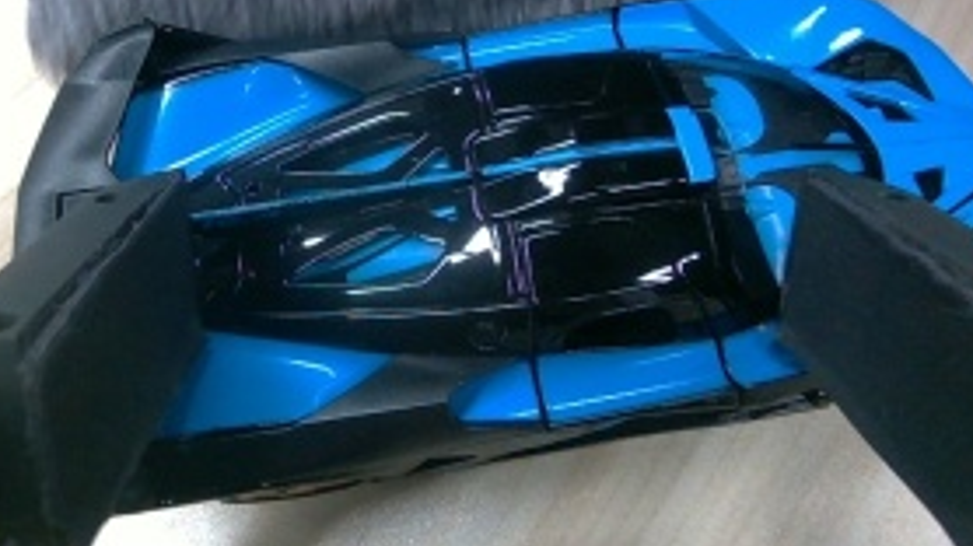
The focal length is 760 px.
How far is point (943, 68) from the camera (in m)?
0.109
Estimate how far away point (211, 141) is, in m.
0.100
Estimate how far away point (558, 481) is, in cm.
11.5
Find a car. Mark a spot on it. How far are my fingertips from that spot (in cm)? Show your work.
Where the fingertips would meet: at (481, 215), depth ≈ 11.4 cm
Car: at (491, 204), depth ≈ 9.4 cm
Forward = object depth − fingertip depth = 9.4 − 11.4 = -2.0 cm
Right of the fingertips ≈ 0.0 cm
Down from the fingertips ≈ -0.3 cm
Straight-line distance = √(forward² + right² + down²) = √((-2.0)² + 0.0² + (-0.3)²) = 2.0 cm
